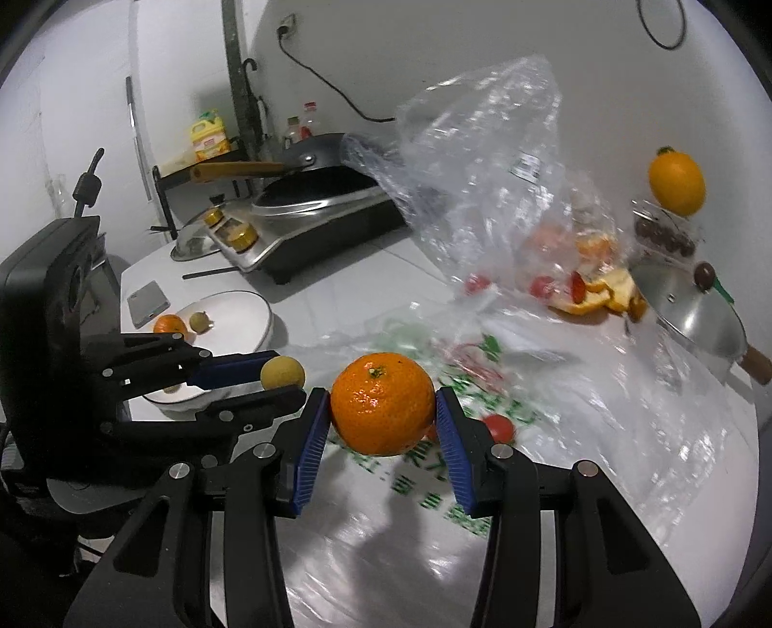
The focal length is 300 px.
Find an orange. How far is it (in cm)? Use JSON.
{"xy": [381, 400], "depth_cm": 10.6}
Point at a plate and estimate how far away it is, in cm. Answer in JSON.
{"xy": [240, 315], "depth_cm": 32.8}
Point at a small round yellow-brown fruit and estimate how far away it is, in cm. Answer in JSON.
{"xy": [280, 371], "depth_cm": 16.2}
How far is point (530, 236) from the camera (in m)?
0.269
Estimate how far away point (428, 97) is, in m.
0.229
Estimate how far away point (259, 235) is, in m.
0.360
